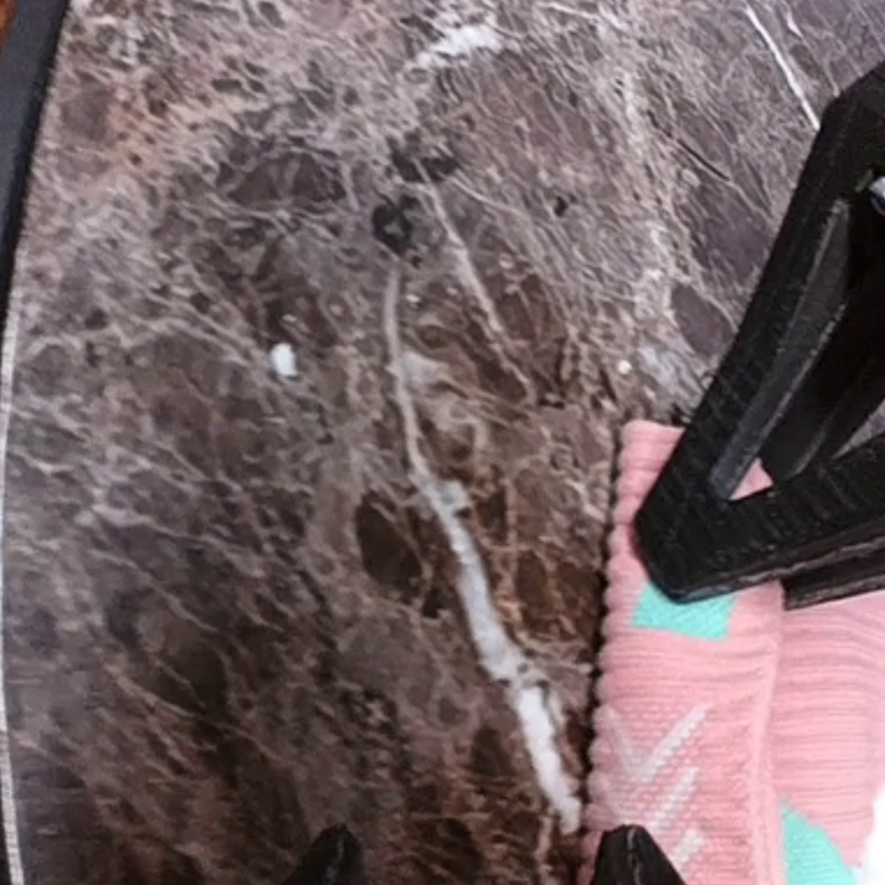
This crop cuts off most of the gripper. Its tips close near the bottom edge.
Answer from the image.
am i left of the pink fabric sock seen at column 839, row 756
yes
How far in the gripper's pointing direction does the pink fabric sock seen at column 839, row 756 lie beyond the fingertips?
around 3 cm
